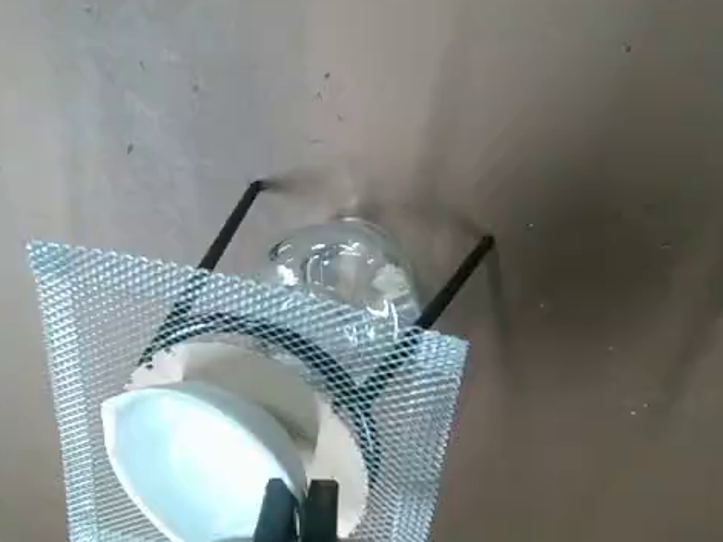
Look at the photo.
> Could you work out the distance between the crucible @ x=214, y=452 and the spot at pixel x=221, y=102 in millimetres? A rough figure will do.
About 170 millimeters.
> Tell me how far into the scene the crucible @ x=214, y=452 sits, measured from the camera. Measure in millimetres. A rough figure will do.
About 159 millimeters.
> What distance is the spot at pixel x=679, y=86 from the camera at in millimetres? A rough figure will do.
That's 225 millimeters.
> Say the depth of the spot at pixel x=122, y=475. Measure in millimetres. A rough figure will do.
I'd estimate 166 millimeters.
